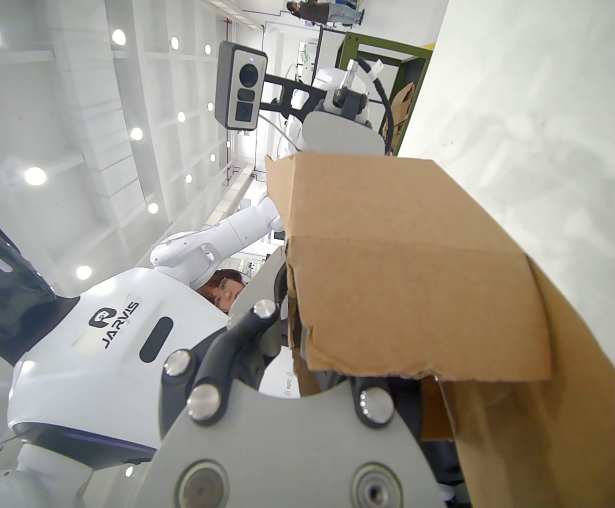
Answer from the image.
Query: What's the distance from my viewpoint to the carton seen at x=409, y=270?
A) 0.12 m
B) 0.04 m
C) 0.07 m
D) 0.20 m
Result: C)
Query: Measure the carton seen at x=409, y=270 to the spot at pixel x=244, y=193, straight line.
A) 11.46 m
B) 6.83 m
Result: B)
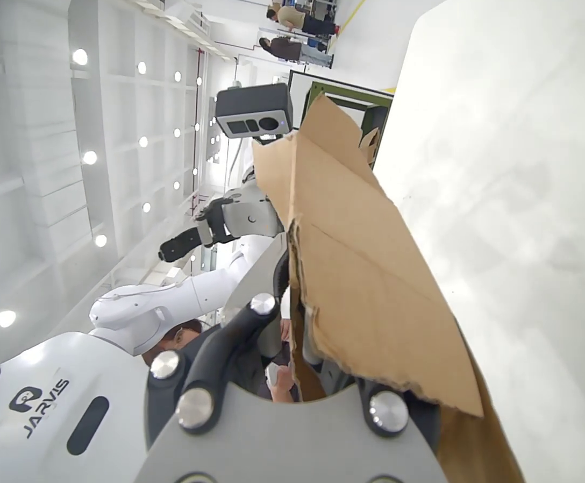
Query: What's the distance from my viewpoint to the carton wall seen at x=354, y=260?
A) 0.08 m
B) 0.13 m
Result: A)
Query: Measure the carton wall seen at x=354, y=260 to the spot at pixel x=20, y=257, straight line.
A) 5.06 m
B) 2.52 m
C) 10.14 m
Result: A)
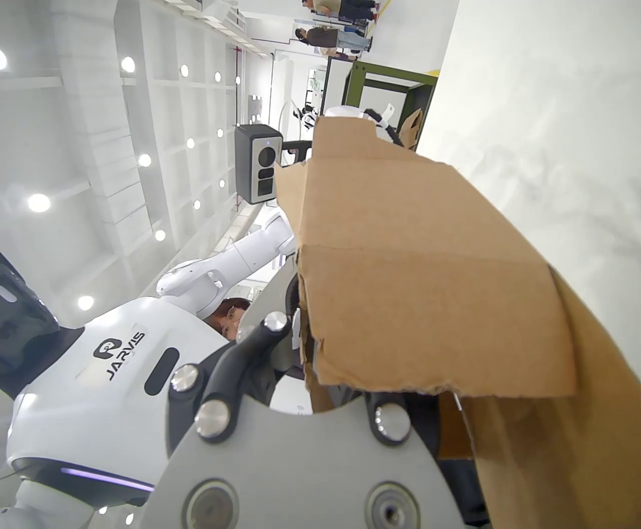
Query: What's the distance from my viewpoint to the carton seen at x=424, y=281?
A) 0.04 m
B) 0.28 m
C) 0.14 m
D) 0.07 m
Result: D)
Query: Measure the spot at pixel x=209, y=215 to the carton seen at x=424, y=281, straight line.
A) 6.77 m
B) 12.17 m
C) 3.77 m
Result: A)
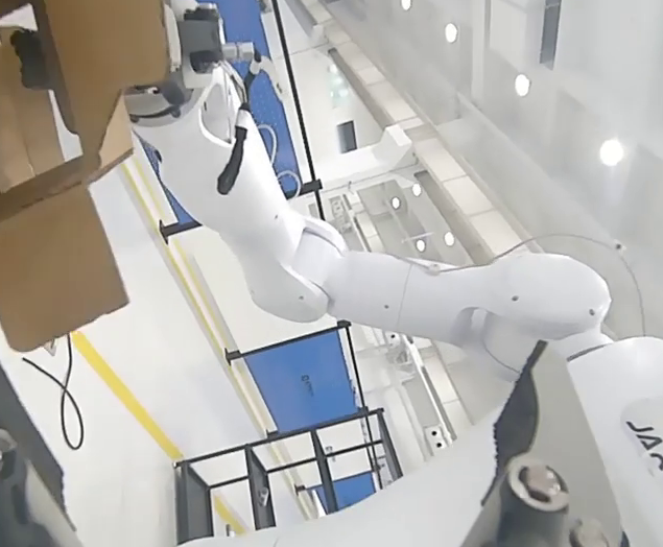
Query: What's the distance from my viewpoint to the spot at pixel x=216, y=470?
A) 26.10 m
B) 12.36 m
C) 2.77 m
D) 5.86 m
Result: C)
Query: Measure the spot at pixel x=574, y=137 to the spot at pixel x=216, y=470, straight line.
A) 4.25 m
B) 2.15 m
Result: A)
